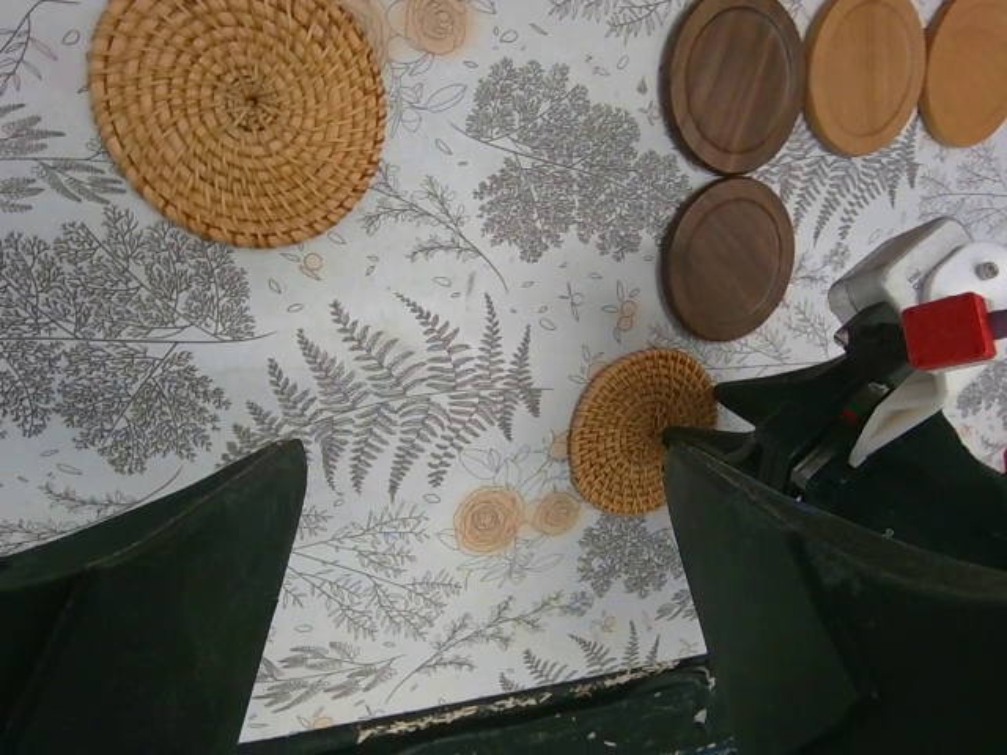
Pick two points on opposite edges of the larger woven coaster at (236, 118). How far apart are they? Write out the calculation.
Real span ≈ 10.7 cm
Opposite edges: (95, 124), (384, 124)
Span in the image = 384 - 95 = 289 px
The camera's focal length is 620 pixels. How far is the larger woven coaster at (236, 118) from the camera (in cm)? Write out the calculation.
Depth = focal length · real span / span in the image = 620 · 10.7 / 289 = 23.0 cm
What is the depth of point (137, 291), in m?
0.243
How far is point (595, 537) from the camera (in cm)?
36.0
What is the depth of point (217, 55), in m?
0.230
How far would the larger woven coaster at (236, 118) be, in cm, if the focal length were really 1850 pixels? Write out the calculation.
Depth = focal length · real span / span in the image = 1850 · 10.7 / 289 = 68.5 cm
